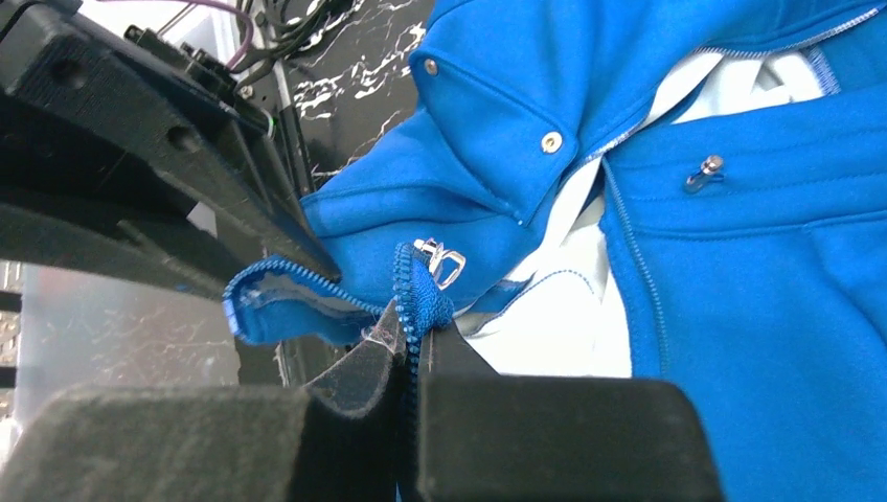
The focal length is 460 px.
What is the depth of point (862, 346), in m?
0.196
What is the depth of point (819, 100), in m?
0.232
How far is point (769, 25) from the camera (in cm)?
25.8
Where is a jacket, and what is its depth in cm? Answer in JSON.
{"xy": [749, 256], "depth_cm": 23.7}
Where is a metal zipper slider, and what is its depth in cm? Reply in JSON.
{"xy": [712, 164], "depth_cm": 23.7}
